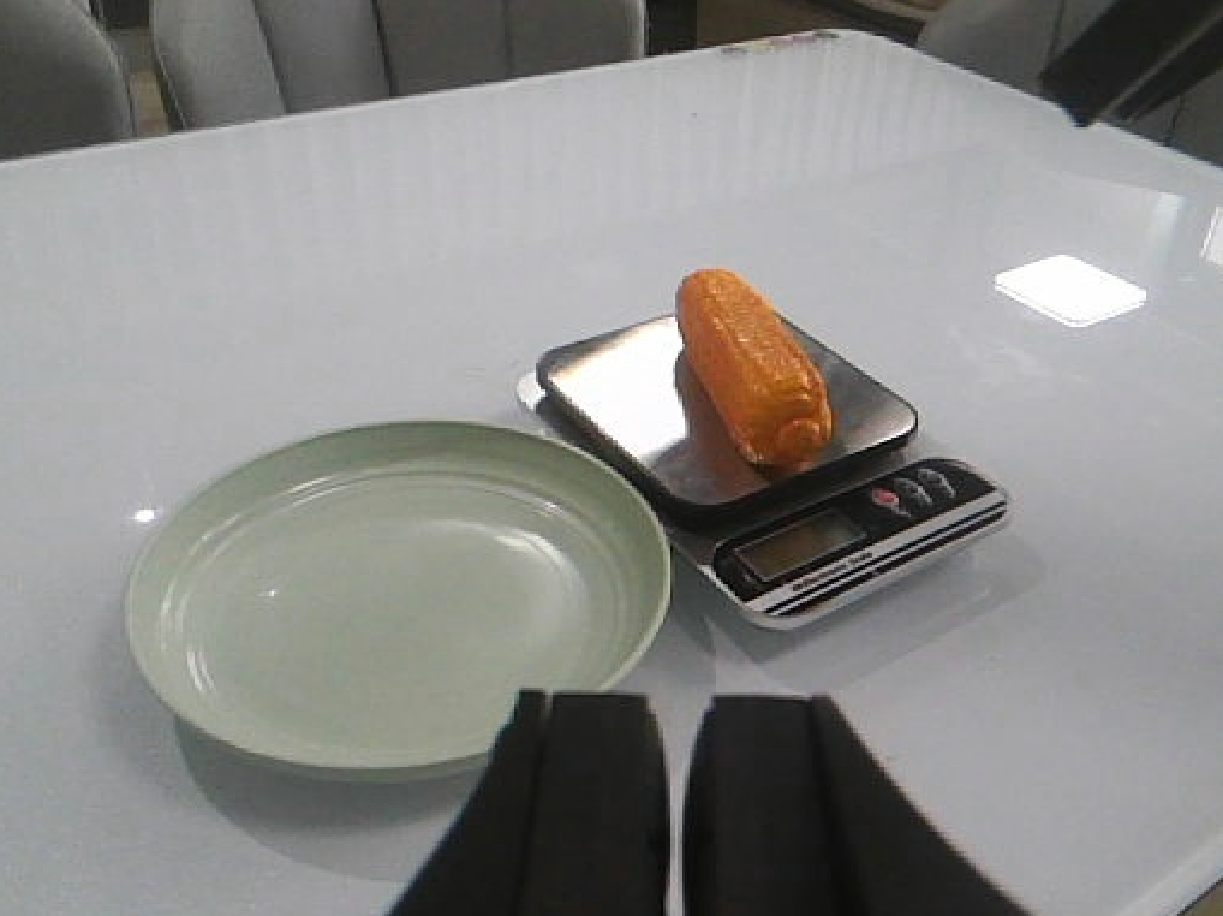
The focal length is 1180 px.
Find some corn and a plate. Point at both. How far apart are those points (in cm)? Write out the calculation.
Corn: pixel (765, 388), depth ≈ 47.2 cm
Plate: pixel (349, 604), depth ≈ 45.7 cm
Gap across the image ≈ 18.3 cm
Depth gap = 47.2 - 45.7 = 1.5 cm
Straight-line distance = √(gap across the image² + depth gap²) = √(18.3² + 1.5²) = 18.4 cm
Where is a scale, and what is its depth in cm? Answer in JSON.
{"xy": [798, 542], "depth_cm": 47.7}
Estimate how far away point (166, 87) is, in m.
1.017
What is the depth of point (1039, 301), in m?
0.715
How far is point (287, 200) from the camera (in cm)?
77.3
